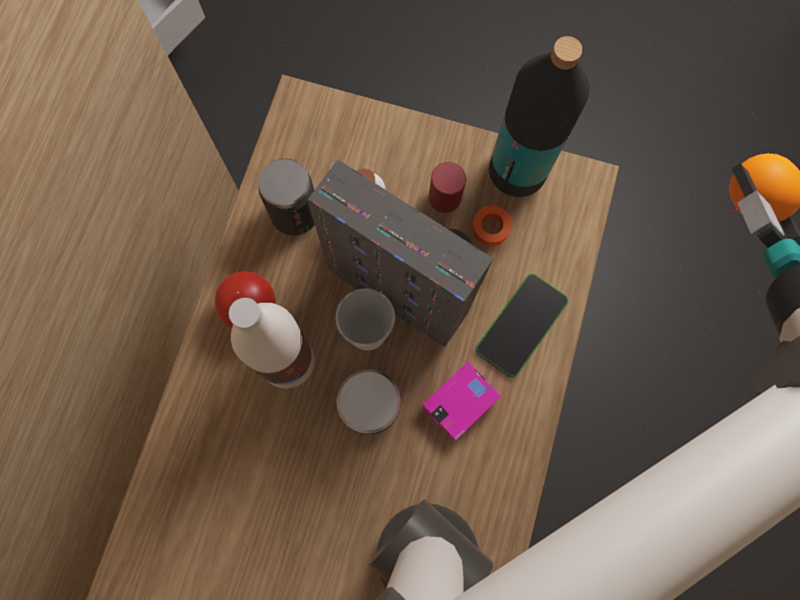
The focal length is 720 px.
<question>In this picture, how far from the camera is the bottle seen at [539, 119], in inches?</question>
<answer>32.9 inches</answer>
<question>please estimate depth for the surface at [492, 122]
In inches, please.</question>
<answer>76.2 inches</answer>
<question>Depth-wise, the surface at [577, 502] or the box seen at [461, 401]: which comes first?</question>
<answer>the box seen at [461, 401]</answer>
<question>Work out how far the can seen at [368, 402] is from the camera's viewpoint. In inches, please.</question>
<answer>37.4 inches</answer>
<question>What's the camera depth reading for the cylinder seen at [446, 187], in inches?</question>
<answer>38.8 inches</answer>
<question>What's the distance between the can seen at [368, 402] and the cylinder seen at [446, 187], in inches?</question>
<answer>12.2 inches</answer>
